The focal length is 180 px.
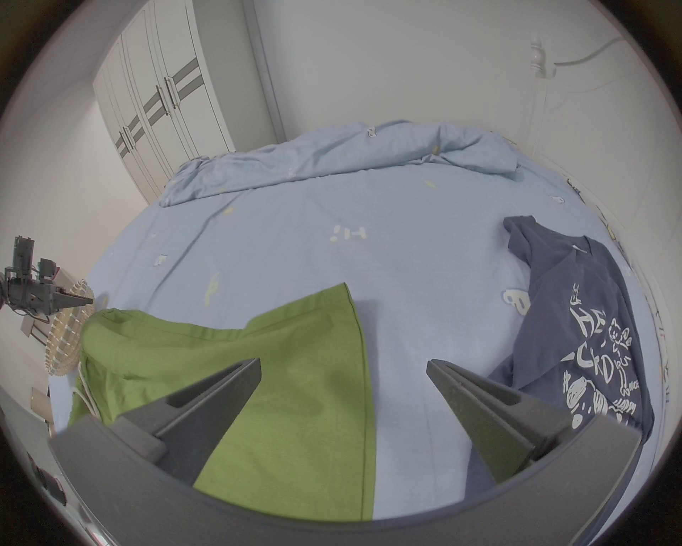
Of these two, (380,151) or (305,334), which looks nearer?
(305,334)

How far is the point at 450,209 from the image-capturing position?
25.9cm

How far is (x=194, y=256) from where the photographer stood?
0.275 m

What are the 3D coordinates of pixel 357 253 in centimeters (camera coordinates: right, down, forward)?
(2.1, -2.4, 22.0)

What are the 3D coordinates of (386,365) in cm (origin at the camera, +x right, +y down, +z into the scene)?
(3.7, 7.4, 13.5)

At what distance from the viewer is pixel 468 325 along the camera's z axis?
144 mm

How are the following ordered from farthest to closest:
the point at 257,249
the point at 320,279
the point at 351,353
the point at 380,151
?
1. the point at 380,151
2. the point at 257,249
3. the point at 320,279
4. the point at 351,353

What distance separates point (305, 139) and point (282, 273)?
1.710 feet

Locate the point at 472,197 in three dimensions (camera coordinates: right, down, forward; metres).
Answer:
(0.242, -0.138, 0.279)

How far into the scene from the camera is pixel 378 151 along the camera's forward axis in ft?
1.271

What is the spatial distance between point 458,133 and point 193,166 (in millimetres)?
1096

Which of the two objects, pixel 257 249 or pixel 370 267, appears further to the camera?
pixel 257 249

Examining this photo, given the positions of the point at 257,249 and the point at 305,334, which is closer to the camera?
the point at 305,334

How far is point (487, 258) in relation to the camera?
0.187m

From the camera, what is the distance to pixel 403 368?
0.432 feet

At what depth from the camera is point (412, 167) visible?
38.8 centimetres

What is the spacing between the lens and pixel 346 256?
0.219 meters

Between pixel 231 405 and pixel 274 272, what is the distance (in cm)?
17.2

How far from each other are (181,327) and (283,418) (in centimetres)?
16.8

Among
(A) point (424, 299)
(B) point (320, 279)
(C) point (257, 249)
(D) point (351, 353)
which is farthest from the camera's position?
(C) point (257, 249)

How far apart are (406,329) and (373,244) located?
0.375 feet

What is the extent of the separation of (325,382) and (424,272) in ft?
0.476

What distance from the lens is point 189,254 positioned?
0.281 meters
